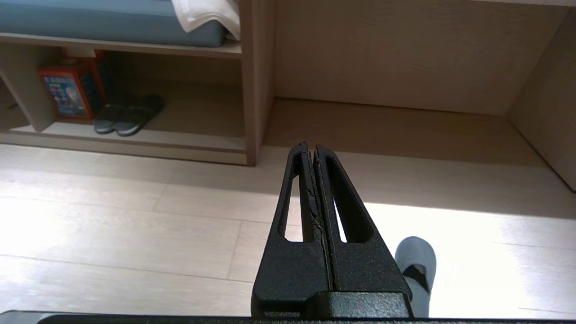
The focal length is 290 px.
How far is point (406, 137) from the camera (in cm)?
126.8
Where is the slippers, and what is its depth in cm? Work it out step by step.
Location: (416, 261)
Edges: (408, 237), (430, 299)
Size in the image = sqrt((430 - 408)^2 + (299 - 237)^2) = 66 px
Real size ≈ 17.2 cm
Depth = focal length * real size / size in the image = 290 * 17.2 / 66 = 75.6 cm
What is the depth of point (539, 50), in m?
1.224
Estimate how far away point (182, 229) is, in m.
0.878
